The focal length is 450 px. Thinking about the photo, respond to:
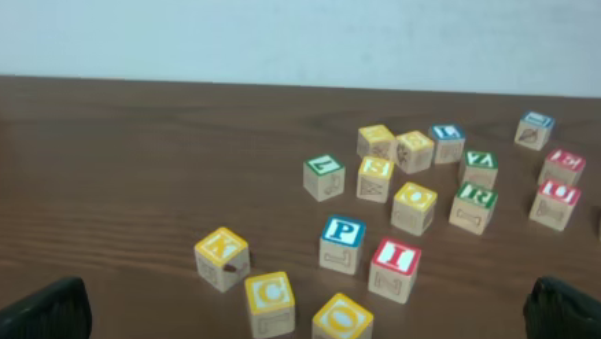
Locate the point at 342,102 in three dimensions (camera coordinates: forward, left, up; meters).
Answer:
(0.594, -0.056, 0.090)

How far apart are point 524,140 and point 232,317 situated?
379 mm

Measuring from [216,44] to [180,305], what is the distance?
0.389 metres

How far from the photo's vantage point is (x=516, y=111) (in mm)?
573

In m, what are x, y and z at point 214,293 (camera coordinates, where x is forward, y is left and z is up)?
(0.343, 0.065, -0.093)

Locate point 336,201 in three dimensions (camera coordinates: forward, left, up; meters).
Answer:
(0.430, -0.035, -0.030)

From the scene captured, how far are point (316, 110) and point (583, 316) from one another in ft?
1.683

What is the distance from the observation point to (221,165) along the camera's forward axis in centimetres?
47.7

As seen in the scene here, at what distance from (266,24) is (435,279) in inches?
15.55

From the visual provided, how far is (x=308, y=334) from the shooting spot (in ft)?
1.034

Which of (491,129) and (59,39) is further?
(59,39)

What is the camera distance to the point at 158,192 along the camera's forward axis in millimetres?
440

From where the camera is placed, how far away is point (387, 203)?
0.426m

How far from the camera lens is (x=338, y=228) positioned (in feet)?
1.171

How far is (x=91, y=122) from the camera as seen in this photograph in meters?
0.551

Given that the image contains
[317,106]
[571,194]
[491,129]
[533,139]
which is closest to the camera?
[571,194]

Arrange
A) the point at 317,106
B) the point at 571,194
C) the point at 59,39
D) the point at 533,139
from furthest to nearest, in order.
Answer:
1. the point at 59,39
2. the point at 317,106
3. the point at 533,139
4. the point at 571,194

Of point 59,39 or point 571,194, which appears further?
point 59,39

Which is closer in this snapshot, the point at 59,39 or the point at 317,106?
the point at 317,106

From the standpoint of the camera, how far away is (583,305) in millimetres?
77

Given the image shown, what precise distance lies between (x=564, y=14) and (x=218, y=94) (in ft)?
1.513

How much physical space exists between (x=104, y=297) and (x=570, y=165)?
42.7 centimetres

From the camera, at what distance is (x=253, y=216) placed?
0.414m
